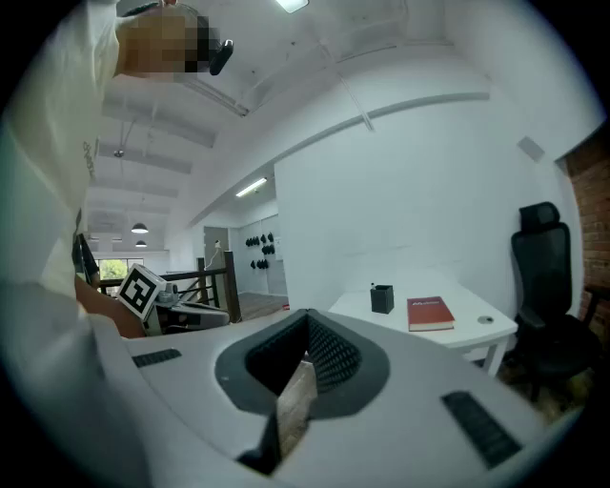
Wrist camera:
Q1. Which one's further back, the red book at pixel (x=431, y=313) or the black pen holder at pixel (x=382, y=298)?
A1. the black pen holder

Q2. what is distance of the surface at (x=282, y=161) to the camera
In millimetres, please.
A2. 1365 mm

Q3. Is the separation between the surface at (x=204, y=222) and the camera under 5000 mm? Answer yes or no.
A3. yes

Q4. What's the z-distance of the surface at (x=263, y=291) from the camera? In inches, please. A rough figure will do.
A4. 160 in

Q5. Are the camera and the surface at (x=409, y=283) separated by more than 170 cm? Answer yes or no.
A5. no

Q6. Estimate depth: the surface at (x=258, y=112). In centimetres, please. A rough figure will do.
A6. 158 cm

